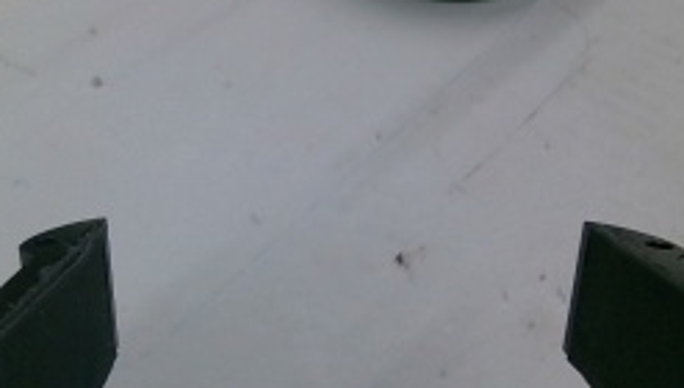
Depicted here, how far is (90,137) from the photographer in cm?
24.4

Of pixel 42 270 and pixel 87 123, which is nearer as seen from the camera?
pixel 42 270

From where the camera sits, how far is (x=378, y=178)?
246mm

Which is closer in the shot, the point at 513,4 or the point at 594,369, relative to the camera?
the point at 594,369

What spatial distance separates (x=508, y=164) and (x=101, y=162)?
167mm

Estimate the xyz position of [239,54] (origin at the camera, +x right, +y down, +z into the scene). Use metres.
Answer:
(-0.048, -0.064, 0.277)

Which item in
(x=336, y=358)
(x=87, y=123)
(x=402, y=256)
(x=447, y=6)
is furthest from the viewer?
(x=447, y=6)

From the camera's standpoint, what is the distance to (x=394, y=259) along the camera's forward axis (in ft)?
0.74

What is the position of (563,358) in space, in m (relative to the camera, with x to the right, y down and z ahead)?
(0.075, 0.057, 0.211)

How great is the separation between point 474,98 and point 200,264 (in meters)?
0.14

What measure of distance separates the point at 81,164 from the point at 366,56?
136mm

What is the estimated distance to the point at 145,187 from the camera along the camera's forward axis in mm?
233

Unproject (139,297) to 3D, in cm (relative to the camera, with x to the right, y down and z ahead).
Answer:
(-7.2, 3.7, 20.8)

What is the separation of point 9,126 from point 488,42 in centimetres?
21.9

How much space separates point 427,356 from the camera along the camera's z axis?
0.679ft

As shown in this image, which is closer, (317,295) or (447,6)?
(317,295)

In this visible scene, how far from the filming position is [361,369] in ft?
0.66

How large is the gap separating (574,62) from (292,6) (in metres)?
0.14

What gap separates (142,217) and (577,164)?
178 mm

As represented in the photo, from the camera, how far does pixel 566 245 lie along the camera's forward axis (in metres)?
0.24

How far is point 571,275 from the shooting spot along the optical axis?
230 mm

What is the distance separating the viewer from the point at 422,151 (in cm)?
25.5

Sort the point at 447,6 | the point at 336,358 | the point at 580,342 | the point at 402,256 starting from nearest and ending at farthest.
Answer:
1. the point at 580,342
2. the point at 336,358
3. the point at 402,256
4. the point at 447,6
